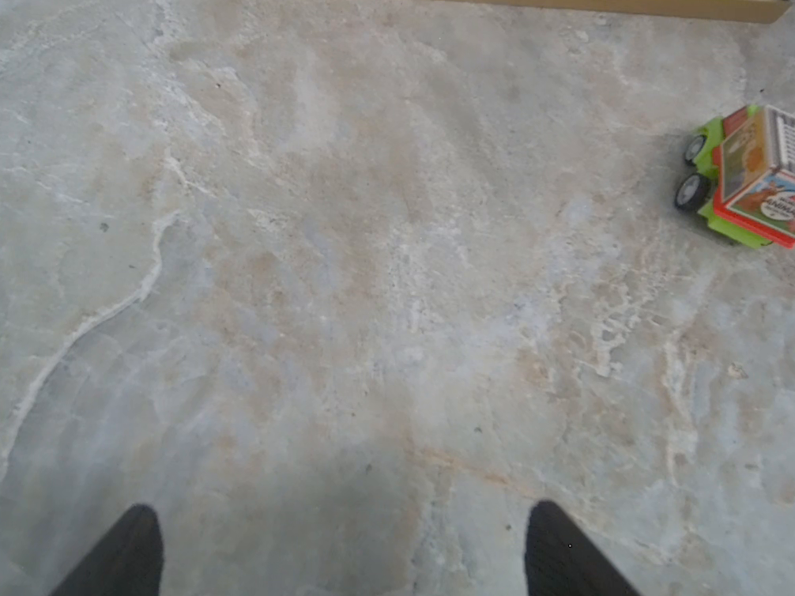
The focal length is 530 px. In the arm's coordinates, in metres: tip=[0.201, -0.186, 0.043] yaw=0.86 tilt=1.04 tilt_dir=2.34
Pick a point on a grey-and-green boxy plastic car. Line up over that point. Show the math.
Grey-and-green boxy plastic car: at (768, 179)
Spot straight below the gripper: (315, 546)
Gap right in the picture: about 0.130 m
Gap up in the picture: about 0.088 m
Picture right, in the arm's axes = (cos(yaw), sin(yaw)) = (cos(0.86), sin(0.86)) = (0.652, 0.758)
Picture up, in the arm's axes = (-sin(yaw), cos(yaw)) = (-0.758, 0.652)
Move = gap right * picture right + gap up * picture up = 0.130 * (0.652, 0.758) + 0.088 * (-0.758, 0.652) = (0.018, 0.156) m
Goal = tip + move = (0.201, -0.186) + (0.018, 0.156) = (0.219, -0.030) m
Length of the move = sqrt(0.018^2 + 0.156^2) = 0.157 m
Lined up already (within 0.02 m)? 0.157 >= 0.02, so no
